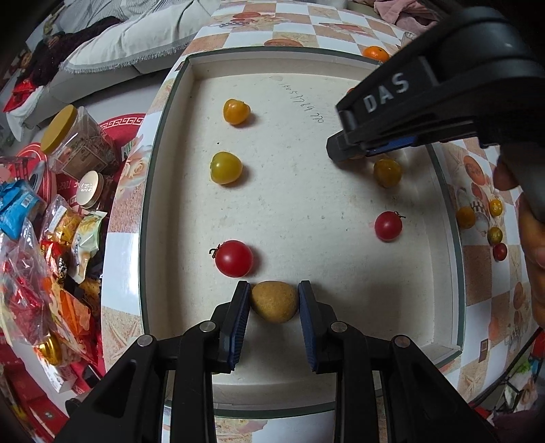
Seen from the camera, which direction should I sweep my arm to get from the yellow tomato located at (x=386, y=172) over to the brown longan: right or left?
A) right B) left
-> B
If the brown longan had been mistakenly moved to exactly where the yellow tomato located at (x=386, y=172) is, which way would it need to go back in the image, right or left?
A) right B) left
-> B
In OpenGL-style texture coordinates with v = 0 at the bottom of the image, which has the greater v, the yellow tomato located at (x=386, y=172) or the red tomato located at (x=234, y=257)?
A) the red tomato B) the yellow tomato
-> B
